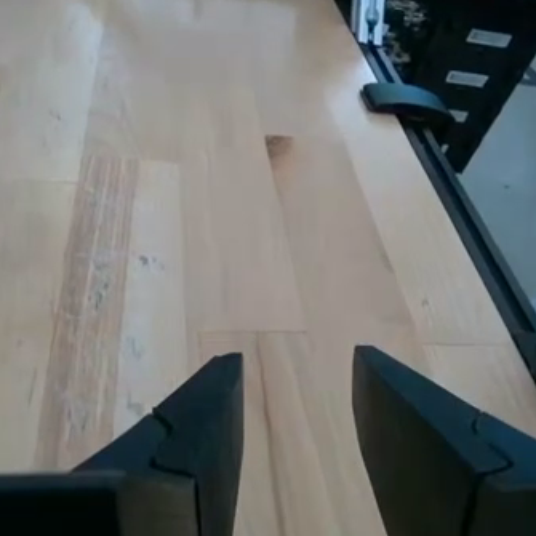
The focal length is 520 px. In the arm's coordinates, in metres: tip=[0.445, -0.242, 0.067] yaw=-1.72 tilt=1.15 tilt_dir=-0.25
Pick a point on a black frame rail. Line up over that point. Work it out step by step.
Black frame rail: pixel (434, 157)
Spot straight below the gripper: (234, 488)
Offset right in the image ~ 0.113 m
Offset up in the image ~ 0.198 m
Image right, in the arm's axes = (cos(yaw), sin(yaw)) = (cos(-1.72), sin(-1.72)) = (-0.149, -0.989)
Image up, in the arm's axes = (-sin(yaw), cos(yaw)) = (0.989, -0.149)
Move = offset right * image right + offset up * image up = 0.113 * (-0.149, -0.989) + 0.198 * (0.989, -0.149) = (0.179, -0.141) m
Target = tip + move = (0.445, -0.242) + (0.179, -0.141) = (0.624, -0.383) m
Distance to move = sqrt(0.179**2 + (-0.141)**2) = 0.228 m
Lined up before moving (within 0.02 m)? 0.228 >= 0.02, so no
